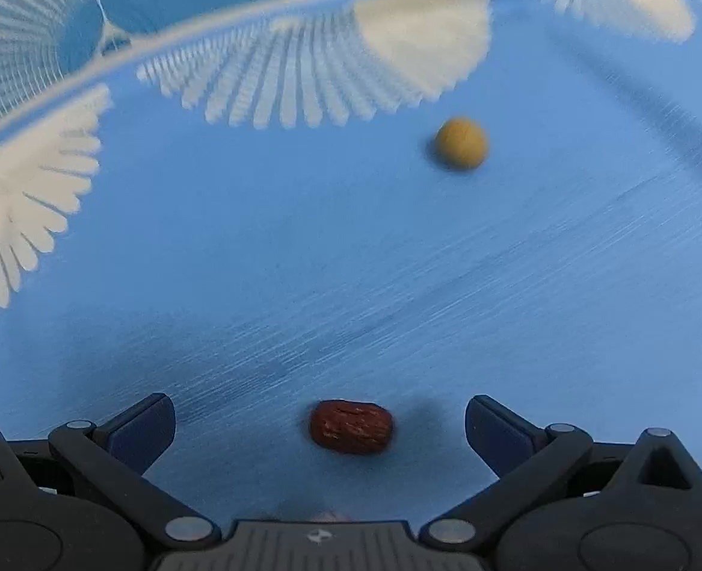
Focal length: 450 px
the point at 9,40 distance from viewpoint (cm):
19.6
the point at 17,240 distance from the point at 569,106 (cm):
34.7
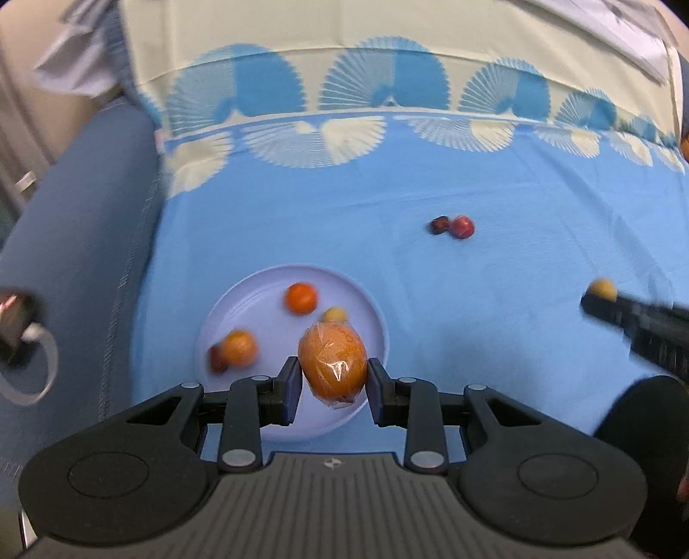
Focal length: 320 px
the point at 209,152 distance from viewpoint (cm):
54.6
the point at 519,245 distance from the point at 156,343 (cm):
50.1
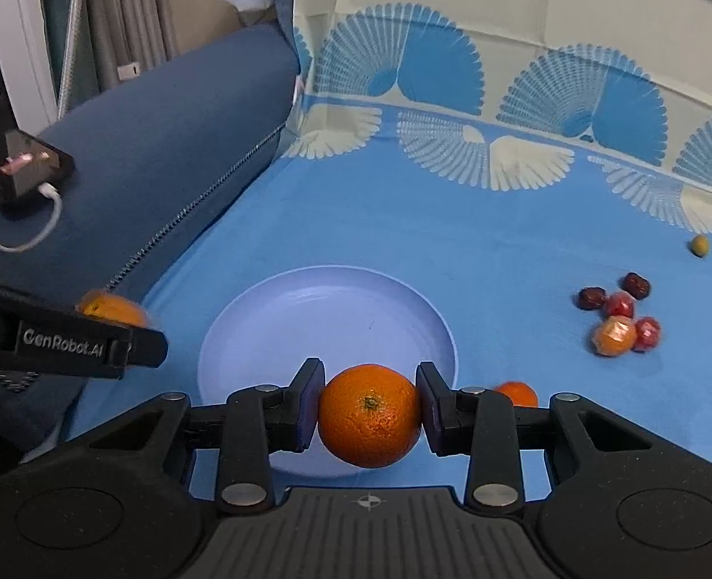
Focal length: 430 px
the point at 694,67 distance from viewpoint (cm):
42.3
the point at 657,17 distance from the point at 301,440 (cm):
69.0
